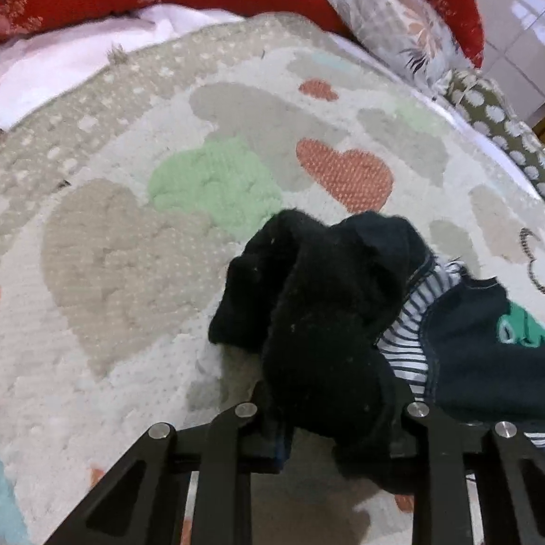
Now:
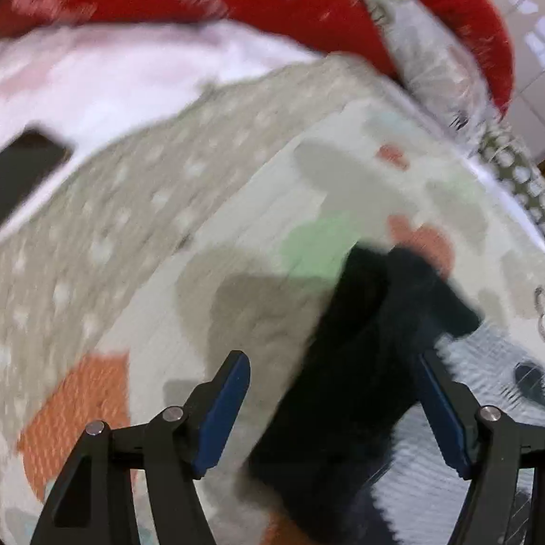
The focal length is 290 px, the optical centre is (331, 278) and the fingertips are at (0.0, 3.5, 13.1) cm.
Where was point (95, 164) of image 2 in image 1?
[9, 137]
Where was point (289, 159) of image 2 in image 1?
[185, 99]
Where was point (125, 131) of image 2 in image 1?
[38, 105]
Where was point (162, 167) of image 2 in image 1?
[61, 126]
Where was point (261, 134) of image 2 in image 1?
[161, 82]
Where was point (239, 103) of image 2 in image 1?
[147, 61]
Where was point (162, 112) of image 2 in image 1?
[72, 82]
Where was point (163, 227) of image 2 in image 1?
[49, 175]
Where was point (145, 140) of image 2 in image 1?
[51, 107]
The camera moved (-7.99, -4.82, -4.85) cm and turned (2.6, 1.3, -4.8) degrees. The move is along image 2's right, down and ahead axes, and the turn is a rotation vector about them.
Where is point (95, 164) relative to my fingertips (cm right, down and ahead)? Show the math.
In image 1: (9, 137)
Lens distortion: too large to triangulate
Depth ≈ 14.0 cm
Right of the camera ≈ -16.4 cm
Down from the camera ≈ -7.9 cm
Offset = (right, down, depth) - fingertips = (-16.4, -7.9, 14.0) - (0.0, 3.5, 13.1) = (-16.4, -11.4, 0.9) cm
Between the fingers? no
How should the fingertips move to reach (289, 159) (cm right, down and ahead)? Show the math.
In image 1: (185, 99)
Lens distortion: too large to triangulate
Depth ≈ 24.4 cm
Right of the camera ≈ -3.8 cm
Down from the camera ≈ -10.7 cm
Offset = (right, down, depth) - fingertips = (-3.8, -10.7, 24.4) - (0.0, 3.5, 13.1) = (-3.8, -14.2, 11.3) cm
Between the fingers? no
